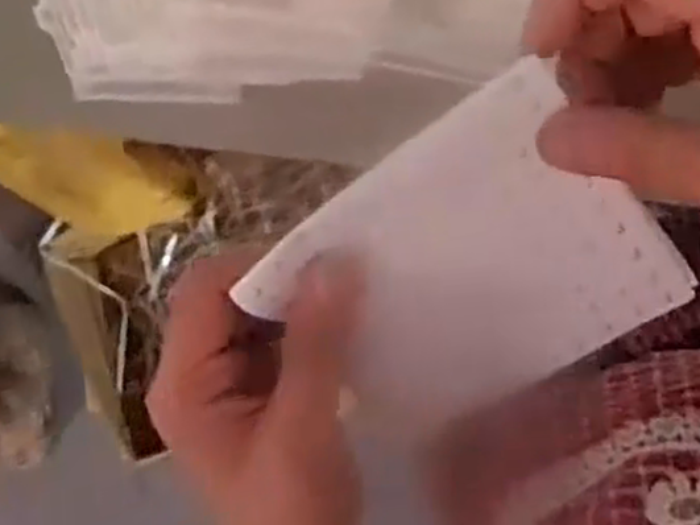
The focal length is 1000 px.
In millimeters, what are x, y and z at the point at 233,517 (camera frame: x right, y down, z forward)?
(-41, 89, 352)

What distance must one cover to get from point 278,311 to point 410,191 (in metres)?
0.061

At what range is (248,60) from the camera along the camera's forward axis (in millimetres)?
499

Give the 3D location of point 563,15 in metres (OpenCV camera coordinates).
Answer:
(0.065, -0.076, 0.303)

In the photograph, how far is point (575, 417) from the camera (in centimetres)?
38.4

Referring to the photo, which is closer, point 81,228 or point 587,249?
point 587,249

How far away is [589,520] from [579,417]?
62 millimetres

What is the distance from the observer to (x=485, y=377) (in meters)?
0.372

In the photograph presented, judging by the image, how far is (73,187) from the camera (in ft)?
3.266

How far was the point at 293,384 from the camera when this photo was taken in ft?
1.135

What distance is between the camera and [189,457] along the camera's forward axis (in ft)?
1.118

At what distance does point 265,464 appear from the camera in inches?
13.56

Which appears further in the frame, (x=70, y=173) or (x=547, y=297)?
(x=70, y=173)

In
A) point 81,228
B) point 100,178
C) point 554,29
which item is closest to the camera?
point 554,29

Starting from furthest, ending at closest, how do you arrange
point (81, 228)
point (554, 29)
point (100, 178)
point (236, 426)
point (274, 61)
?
point (81, 228) → point (100, 178) → point (274, 61) → point (236, 426) → point (554, 29)

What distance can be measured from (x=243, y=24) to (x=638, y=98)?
0.225 meters

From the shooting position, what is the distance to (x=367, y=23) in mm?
477

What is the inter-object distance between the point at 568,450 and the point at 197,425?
0.446ft

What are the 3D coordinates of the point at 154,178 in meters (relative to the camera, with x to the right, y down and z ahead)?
(-0.186, -0.080, 0.960)

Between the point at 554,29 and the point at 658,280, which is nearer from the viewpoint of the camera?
the point at 554,29

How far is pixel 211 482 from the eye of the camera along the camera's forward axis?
0.344 metres

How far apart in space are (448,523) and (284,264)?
0.389ft

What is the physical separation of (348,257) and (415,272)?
26 mm
